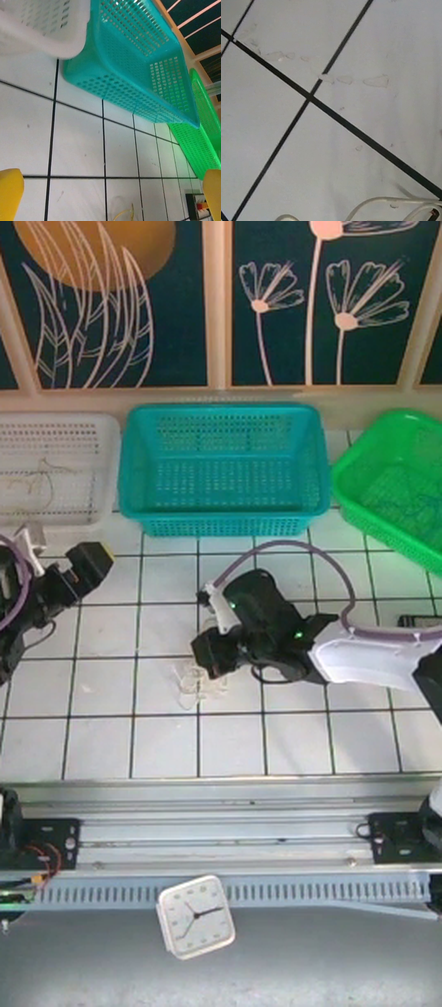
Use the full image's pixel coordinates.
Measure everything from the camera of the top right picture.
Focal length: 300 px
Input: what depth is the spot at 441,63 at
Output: Maybe 15.0 centimeters.
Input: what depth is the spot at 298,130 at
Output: Maybe 18.9 centimeters.
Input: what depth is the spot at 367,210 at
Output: Maybe 15.2 centimeters.
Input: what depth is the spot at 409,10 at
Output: Maybe 16.8 centimeters.
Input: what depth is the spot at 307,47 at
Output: Maybe 20.2 centimeters.
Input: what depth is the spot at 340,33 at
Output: Maybe 19.0 centimeters.
